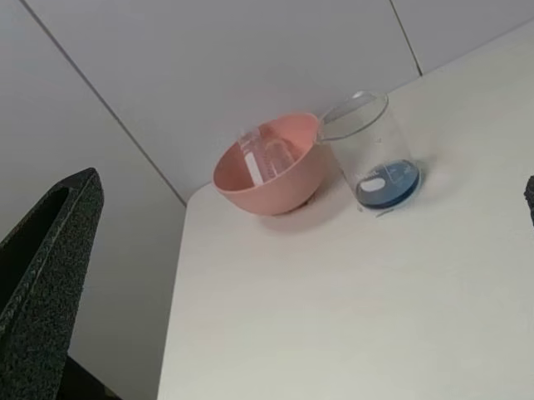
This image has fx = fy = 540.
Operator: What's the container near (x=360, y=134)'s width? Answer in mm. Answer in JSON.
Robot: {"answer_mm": 71}
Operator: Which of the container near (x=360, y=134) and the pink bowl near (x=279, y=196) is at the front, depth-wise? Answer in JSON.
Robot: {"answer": "container"}
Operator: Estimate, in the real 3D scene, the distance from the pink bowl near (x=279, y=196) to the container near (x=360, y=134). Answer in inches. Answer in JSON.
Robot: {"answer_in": 5.2}
